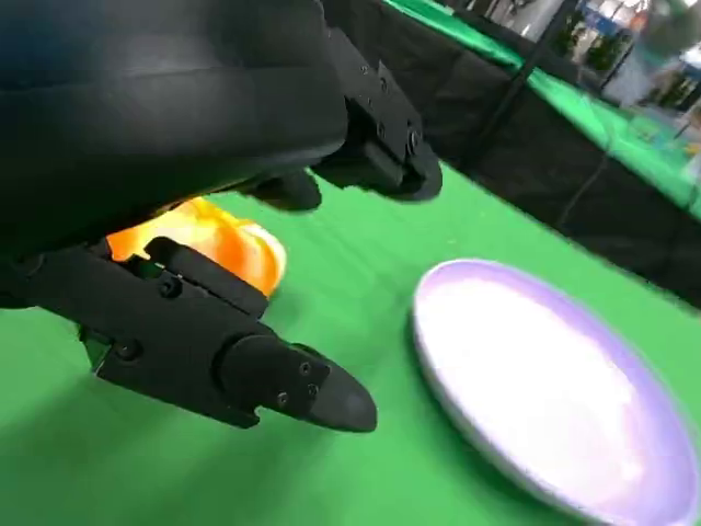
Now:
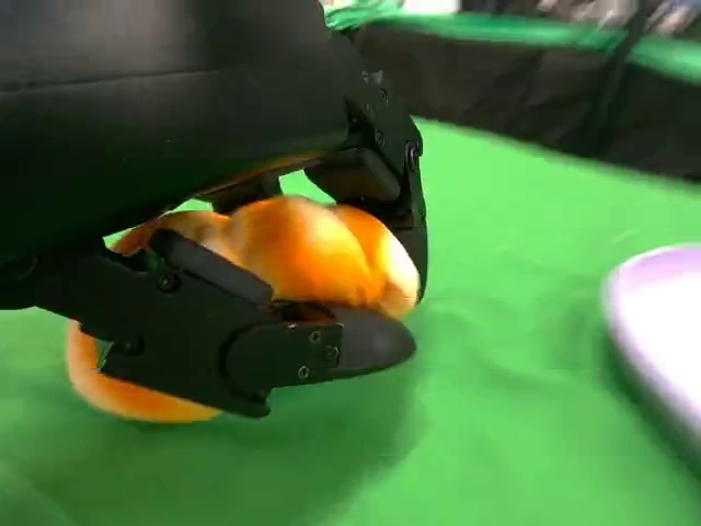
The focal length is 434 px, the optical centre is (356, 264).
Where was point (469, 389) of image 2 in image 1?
[314, 335]
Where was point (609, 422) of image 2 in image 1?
[391, 366]
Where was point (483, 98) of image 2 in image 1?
[403, 75]
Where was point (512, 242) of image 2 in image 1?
[376, 233]
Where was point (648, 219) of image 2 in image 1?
[480, 233]
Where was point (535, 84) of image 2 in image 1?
[448, 78]
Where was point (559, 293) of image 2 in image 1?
[394, 279]
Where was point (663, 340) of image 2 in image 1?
[444, 323]
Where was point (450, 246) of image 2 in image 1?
[330, 227]
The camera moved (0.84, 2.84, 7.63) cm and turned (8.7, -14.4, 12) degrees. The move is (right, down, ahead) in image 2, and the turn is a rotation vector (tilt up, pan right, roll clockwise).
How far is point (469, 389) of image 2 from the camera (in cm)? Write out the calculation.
In image 1: (314, 335)
Lens distortion: small
With the camera's turn undone = (314, 335) rotated by (-8.7, 14.4, -12) degrees = (447, 402)
Disparity in x = 447 - 469 = -22 px
Pixels from centre = 447 - 356 = 91 px
Depth = (focal length · move right - pixels from centre · move ahead) / disparity = (434 · 0.84 - 91 · 7.63) / (-22) = (364.56 - 694.33) / (-22) = -329.77 / (-22) = 15.0 cm
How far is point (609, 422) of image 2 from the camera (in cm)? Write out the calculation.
In image 1: (391, 366)
Lens distortion: small
With the camera's turn undone = (391, 366) rotated by (-8.7, 14.4, -12) degrees = (541, 424)
Disparity in x = 541 - 609 = -68 px
Pixels from centre = 541 - 356 = 185 px
Depth = (focal length · move right - pixels from centre · move ahead) / disparity = (434 · 0.84 - 185 · 7.63) / (-68) = (364.56 - 1411.55) / (-68) = -1046.99 / (-68) = 15.4 cm
